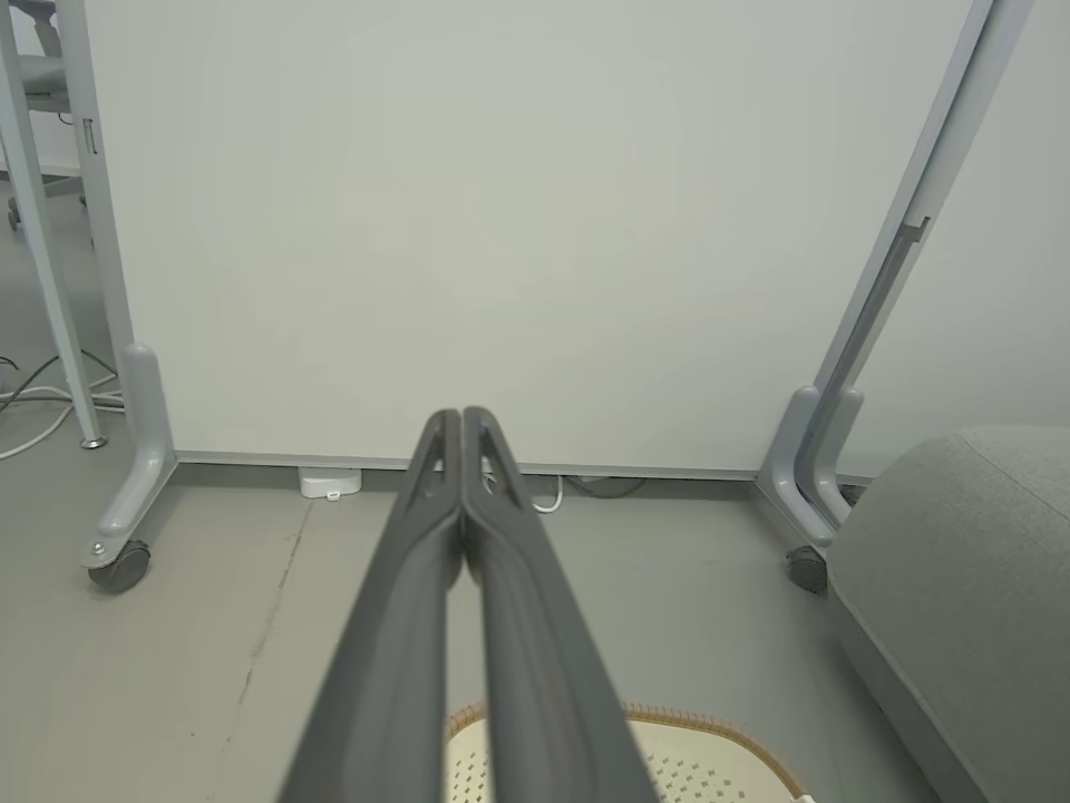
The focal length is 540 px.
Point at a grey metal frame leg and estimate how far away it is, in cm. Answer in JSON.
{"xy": [155, 458], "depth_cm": 74.7}
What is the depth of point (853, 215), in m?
0.70
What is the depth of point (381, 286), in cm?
68.9
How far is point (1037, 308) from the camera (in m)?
0.78
